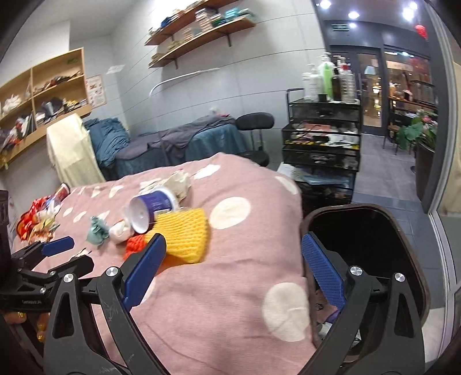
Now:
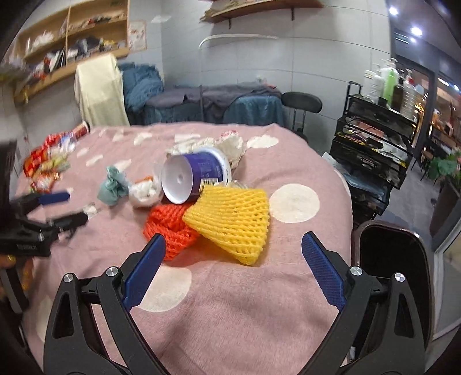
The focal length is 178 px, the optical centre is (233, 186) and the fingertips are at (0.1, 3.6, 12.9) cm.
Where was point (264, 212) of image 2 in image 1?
[201, 224]
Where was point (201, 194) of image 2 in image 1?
[155, 222]
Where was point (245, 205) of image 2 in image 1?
[186, 222]
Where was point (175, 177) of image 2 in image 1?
[138, 215]
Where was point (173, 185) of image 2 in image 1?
[138, 221]
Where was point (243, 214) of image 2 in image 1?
[185, 228]
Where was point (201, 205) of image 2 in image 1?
[156, 229]
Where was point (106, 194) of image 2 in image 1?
[92, 237]
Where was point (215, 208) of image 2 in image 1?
[166, 228]
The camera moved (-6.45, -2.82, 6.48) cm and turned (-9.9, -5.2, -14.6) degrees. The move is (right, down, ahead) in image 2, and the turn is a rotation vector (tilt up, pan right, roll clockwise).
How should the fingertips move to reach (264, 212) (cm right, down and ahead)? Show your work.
Match in image 1: (201, 224)
Lens distortion: small
With the camera's turn undone = (201, 224) rotated by (9.9, 5.2, 14.6) degrees = (213, 186)
Parallax in x = 213 - 264 = -51 px
Pixels from centre = 213 - 233 = -20 px
Depth = (focal length * move right - pixels from centre * move ahead) / parallax = (178 * (-6.45) - (-20) * 6.48) / (-51) = (-1148.1 - (-129.6)) / (-51) = -1018.5 / (-51) = 20.0 cm
Right of the camera = (x - centre x) * depth / focal length = (264 - 233) * 20.0 / 178 = 3.5 cm
Down from the camera = (y - centre y) * depth / focal length = (212 - 186) * 20.0 / 178 = 2.9 cm
From the fingertips = (right, down, depth) - fingertips = (3.5, 2.9, 20.0) - (0.1, 3.6, 12.9) = (3.4, -0.7, 7.1) cm
Would the fingertips close on that exact spot? no
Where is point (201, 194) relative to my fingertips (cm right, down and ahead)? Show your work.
Match in image 1: (155, 222)
Lens distortion: too large to triangulate
Estimated depth: about 20.4 cm
Right of the camera: about -3.8 cm
Down from the camera: about 1.0 cm
From the fingertips = (right, down, depth) - fingertips = (-3.8, 1.0, 20.4) - (0.1, 3.6, 12.9) = (-3.9, -2.6, 7.5) cm
Would the fingertips close on that exact spot? no
